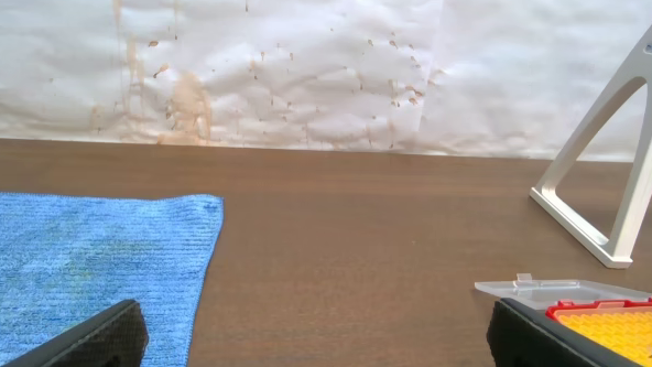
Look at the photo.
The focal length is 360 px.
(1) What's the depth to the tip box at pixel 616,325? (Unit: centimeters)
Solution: 26.7 centimeters.
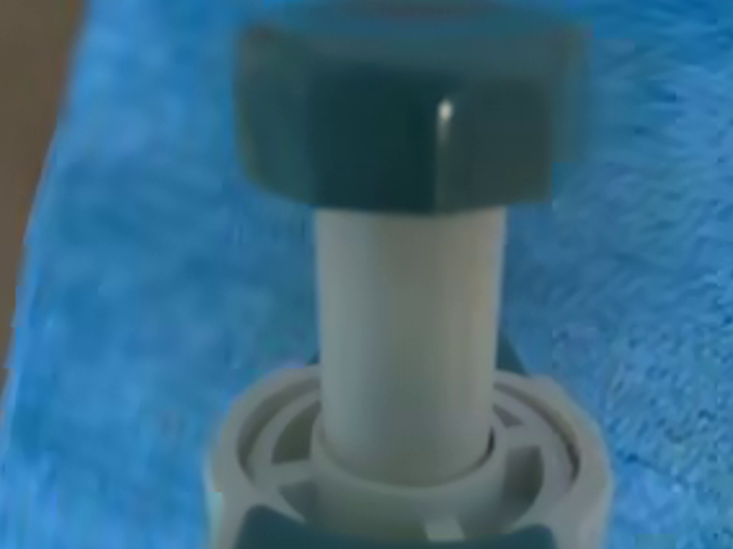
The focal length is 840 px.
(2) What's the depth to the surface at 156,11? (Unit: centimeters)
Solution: 17.9 centimeters.
